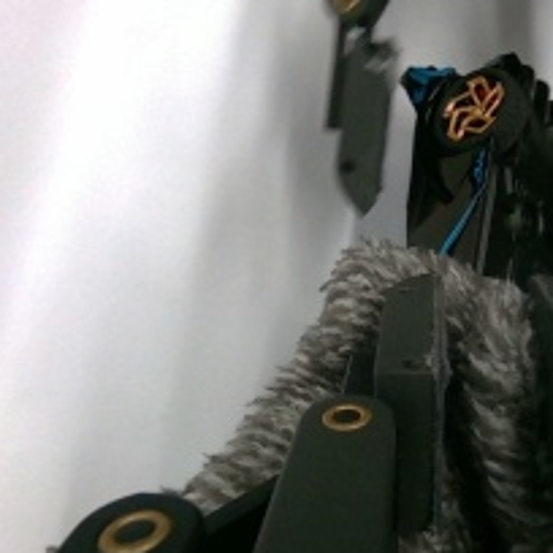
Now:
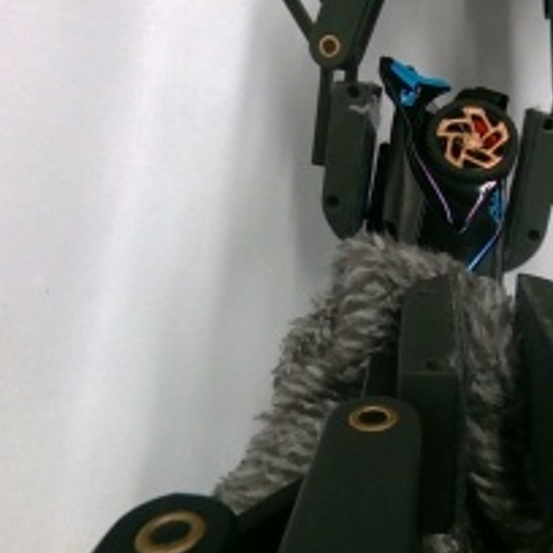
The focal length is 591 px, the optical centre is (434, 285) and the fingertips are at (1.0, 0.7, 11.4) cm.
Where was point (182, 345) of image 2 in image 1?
[138, 310]
